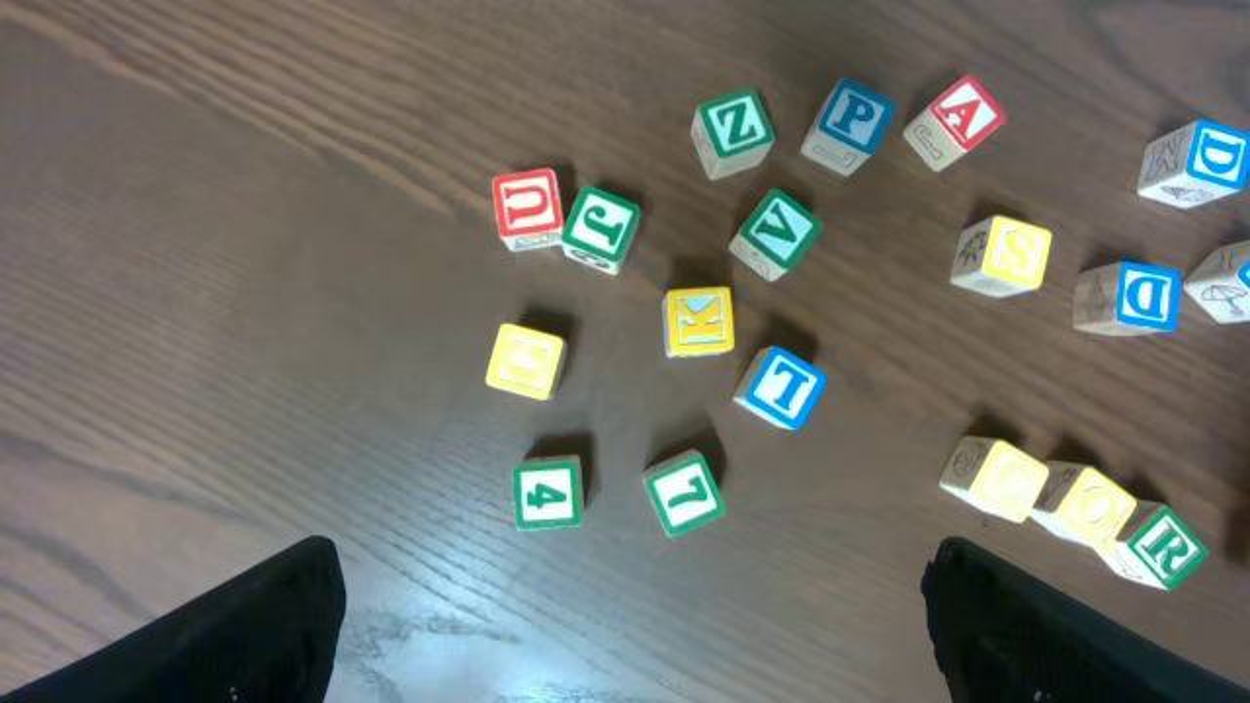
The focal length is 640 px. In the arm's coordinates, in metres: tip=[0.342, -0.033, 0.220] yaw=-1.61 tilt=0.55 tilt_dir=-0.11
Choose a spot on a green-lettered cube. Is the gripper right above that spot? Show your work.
Green-lettered cube: at (543, 479)
Spot straight below the gripper: (604, 461)
Offset right in the picture ≈ -0.028 m
Offset up in the picture ≈ -0.006 m
Picture right, in the arm's axes = (cos(yaw), sin(yaw)) = (cos(-1.61), sin(-1.61)) = (-0.039, -0.999)
Picture up, in the arm's axes = (-sin(yaw), cos(yaw)) = (0.999, -0.039)
Move = offset right × picture right + offset up × picture up = -0.028 × (-0.039, -0.999) + (-0.006) × (0.999, -0.039) = (-0.005, 0.028) m
Goal = tip + move = (0.342, -0.033) + (-0.005, 0.028) = (0.337, -0.005) m
Distance to move = √((-0.005)² + 0.028²) = 0.028 m
Lined up (within 0.02 m)? 0.028 ≥ 0.02, so no
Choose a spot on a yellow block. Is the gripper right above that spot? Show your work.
Yellow block: at (528, 354)
Spot straight below the gripper: (604, 461)
Offset right in the picture ≈ -0.036 m
Offset up in the picture ≈ 0.051 m
Picture right, in the arm's axes = (cos(yaw), sin(yaw)) = (cos(-1.61), sin(-1.61)) = (-0.039, -0.999)
Picture up, in the arm's axes = (-sin(yaw), cos(yaw)) = (0.999, -0.039)
Move = offset right × picture right + offset up × picture up = -0.036 × (-0.039, -0.999) + 0.051 × (0.999, -0.039) = (0.052, 0.034) m
Goal = tip + move = (0.342, -0.033) + (0.052, 0.034) = (0.394, 0.001) m
Distance to move = √(0.052² + 0.034²) = 0.062 m
Lined up (within 0.02 m)? 0.062 ≥ 0.02, so no
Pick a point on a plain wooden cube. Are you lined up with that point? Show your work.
Plain wooden cube: at (997, 477)
Spot straight below the gripper: (604, 461)
Offset right in the picture ≈ 0.184 m
Offset up in the picture ≈ -0.004 m
Picture right, in the arm's axes = (cos(yaw), sin(yaw)) = (cos(-1.61), sin(-1.61)) = (-0.039, -0.999)
Picture up, in the arm's axes = (-sin(yaw), cos(yaw)) = (0.999, -0.039)
Move = offset right × picture right + offset up × picture up = 0.184 × (-0.039, -0.999) + (-0.004) × (0.999, -0.039) = (-0.011, -0.184) m
Goal = tip + move = (0.342, -0.033) + (-0.011, -0.184) = (0.331, -0.217) m
Distance to move = √((-0.011)² + (-0.184)²) = 0.184 m
Lined up (within 0.02 m)? 0.184 ≥ 0.02, so no
